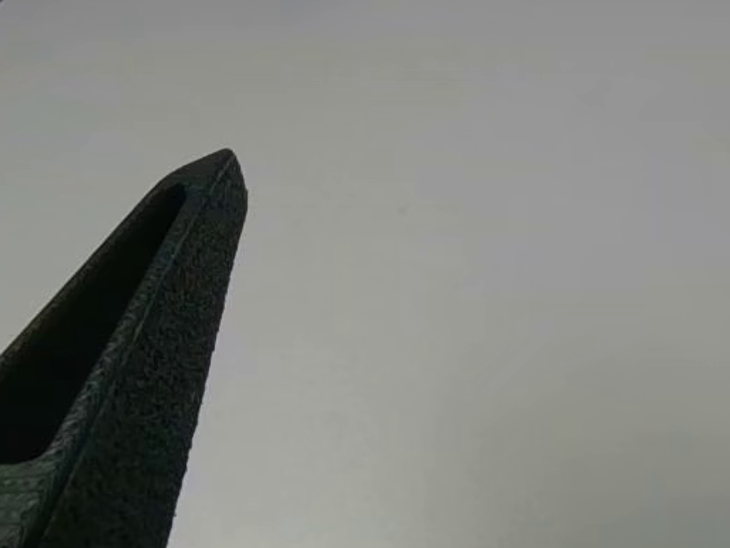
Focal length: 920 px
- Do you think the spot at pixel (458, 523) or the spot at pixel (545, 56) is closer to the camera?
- the spot at pixel (458, 523)
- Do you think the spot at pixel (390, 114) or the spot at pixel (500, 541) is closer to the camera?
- the spot at pixel (500, 541)
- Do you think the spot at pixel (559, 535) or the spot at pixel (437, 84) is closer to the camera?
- the spot at pixel (559, 535)
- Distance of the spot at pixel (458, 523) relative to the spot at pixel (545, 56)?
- 20.9 cm
